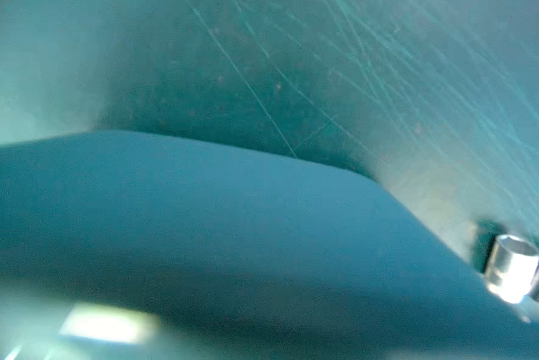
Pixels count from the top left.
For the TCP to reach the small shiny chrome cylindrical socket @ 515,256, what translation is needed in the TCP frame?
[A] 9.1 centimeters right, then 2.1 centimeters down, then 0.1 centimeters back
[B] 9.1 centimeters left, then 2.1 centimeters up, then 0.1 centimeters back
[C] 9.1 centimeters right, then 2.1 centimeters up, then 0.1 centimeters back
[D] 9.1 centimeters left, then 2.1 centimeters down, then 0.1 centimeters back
C
